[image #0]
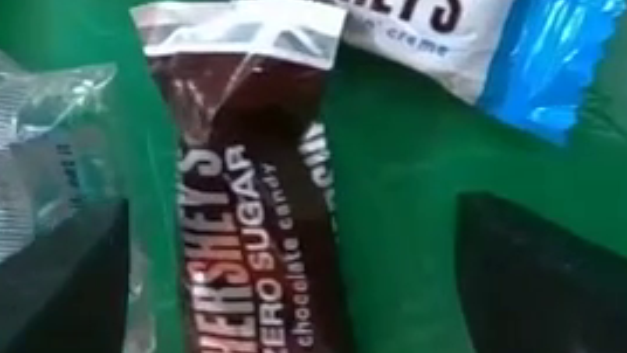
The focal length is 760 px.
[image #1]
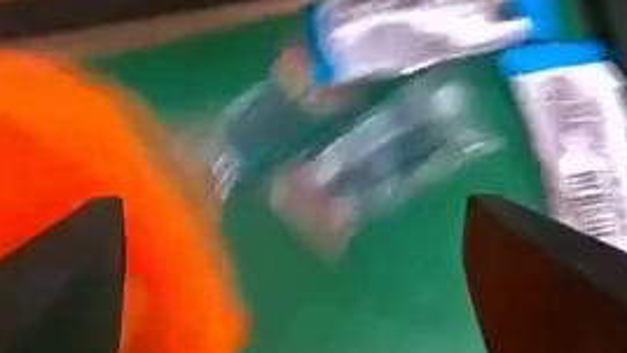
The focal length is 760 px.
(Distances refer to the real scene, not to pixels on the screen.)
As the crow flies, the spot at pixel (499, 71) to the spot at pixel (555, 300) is 20 cm.
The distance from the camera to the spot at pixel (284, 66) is 26 cm.
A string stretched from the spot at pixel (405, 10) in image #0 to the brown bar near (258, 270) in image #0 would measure 4 cm.
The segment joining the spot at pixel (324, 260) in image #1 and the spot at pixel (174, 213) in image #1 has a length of 11 cm.
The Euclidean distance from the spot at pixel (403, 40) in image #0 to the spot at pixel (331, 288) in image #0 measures 4 cm.
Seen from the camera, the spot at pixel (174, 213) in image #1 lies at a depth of 16 cm.
